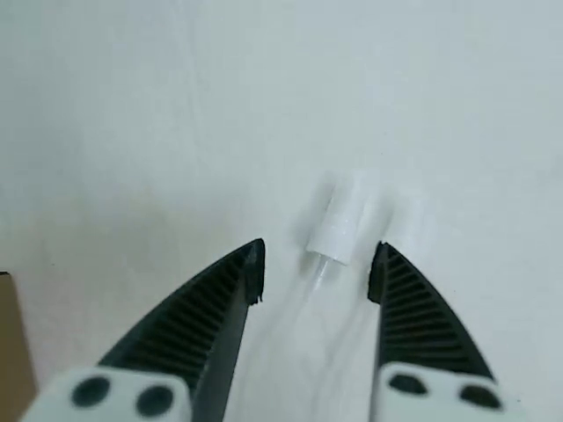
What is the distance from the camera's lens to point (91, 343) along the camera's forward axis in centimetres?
22.1

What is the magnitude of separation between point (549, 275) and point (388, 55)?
0.163m

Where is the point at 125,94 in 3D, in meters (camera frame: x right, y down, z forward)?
(-0.102, -0.073, 0.248)

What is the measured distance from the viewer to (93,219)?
23.2 cm

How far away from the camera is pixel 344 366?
0.724ft

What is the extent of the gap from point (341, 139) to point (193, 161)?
0.300 ft

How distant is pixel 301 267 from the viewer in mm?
229

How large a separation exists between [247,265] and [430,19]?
0.222 metres

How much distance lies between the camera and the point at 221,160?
0.788ft

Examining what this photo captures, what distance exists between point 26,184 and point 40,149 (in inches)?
0.89

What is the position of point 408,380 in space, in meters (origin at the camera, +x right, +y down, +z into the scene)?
(0.024, 0.034, 0.081)

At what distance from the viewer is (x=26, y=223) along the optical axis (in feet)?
0.759

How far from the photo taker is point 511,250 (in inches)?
9.05

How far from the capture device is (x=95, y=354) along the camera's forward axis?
22.0cm

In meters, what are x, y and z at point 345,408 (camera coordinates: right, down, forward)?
(0.031, 0.107, 0.216)

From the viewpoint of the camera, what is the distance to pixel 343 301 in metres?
0.226

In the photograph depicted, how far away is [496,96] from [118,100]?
235 millimetres

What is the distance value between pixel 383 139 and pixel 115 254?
0.173 meters
